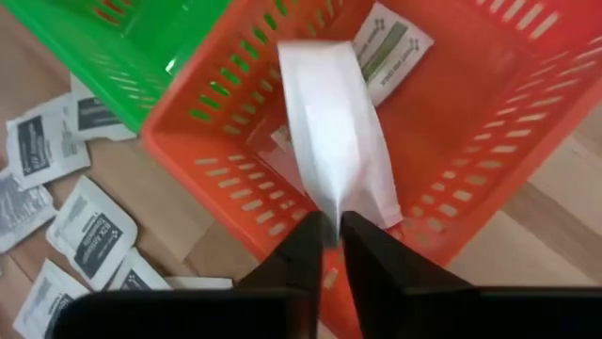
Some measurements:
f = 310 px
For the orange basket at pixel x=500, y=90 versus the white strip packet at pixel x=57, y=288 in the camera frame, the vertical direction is up.
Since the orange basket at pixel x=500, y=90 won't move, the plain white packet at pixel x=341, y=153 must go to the right in the image to meet it.
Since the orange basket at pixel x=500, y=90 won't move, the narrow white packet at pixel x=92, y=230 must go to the right in the image to meet it.
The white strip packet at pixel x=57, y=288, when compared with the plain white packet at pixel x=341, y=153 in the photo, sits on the left.
